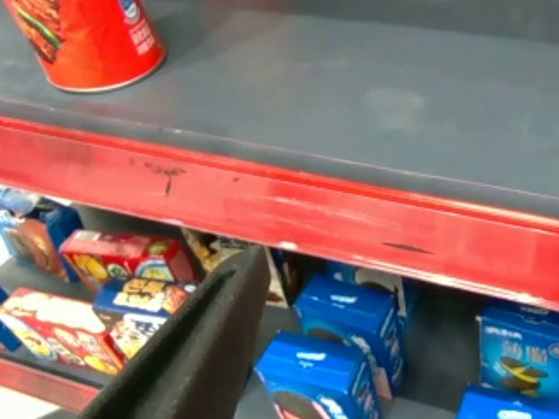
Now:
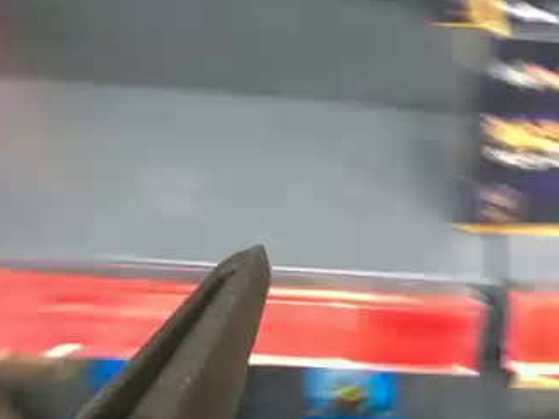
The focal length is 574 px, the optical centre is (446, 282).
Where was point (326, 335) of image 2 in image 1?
[516, 265]
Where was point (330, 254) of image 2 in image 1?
[534, 178]
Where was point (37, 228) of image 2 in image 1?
[270, 129]
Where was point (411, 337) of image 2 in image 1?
out of view
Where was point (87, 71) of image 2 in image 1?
[333, 10]
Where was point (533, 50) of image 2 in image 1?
out of view
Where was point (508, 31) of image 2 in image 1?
out of view
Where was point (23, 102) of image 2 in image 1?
[278, 32]
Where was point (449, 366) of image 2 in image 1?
out of view
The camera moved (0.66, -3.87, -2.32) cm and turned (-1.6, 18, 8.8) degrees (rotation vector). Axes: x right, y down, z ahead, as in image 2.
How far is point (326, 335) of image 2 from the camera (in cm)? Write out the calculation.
Same point in image 1: (516, 265)
Lens distortion: small
Corrected for the turn = (516, 265) rotated by (1.6, -18, -8.8) degrees = (330, 252)
Shift in y = 252 - 335 = -83 px
Pixels from centre = 252 - 282 = -30 px
Depth = (focal length × move down - pixels from centre × move ahead) / shift = (574 × (-3.87) - (-30) × (-2.32)) / (-83) = (-2221.38 - 69.6) / (-83) = -2290.98 / (-83) = 27.6 cm
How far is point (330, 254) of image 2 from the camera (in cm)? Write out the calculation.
Same point in image 1: (534, 178)
Lens distortion: small
Corrected for the turn = (534, 178) rotated by (1.6, -18, -8.8) degrees = (334, 162)
Shift in y = 162 - 254 = -92 px
Pixels from centre = 162 - 282 = -120 px
Depth = (focal length × move down - pixels from centre × move ahead) / shift = (574 × (-3.87) - (-120) × (-2.32)) / (-92) = (-2221.38 - 278.4) / (-92) = -2499.78 / (-92) = 27.2 cm
